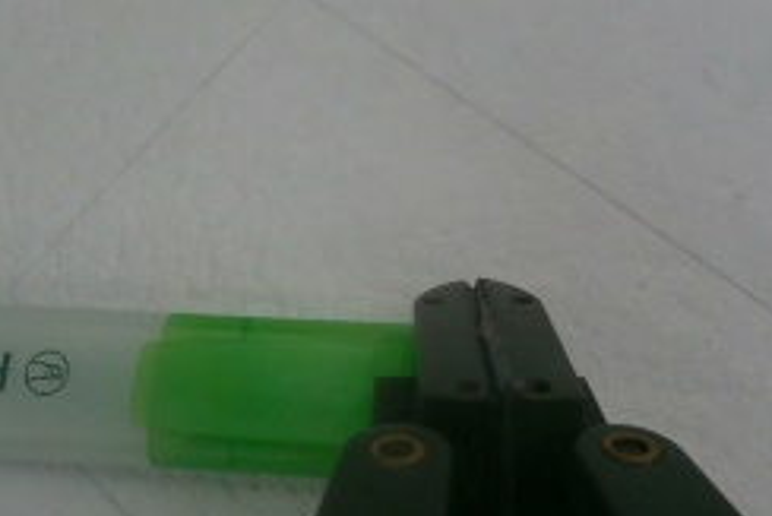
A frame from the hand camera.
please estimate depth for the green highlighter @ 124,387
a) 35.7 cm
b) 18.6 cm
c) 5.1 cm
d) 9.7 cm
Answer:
d)
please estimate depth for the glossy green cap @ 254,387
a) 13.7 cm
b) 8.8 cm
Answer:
b)
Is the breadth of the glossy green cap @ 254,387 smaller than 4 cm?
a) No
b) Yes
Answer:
b)
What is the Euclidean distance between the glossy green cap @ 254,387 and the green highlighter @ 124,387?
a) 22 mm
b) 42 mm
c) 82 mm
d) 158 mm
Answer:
a)
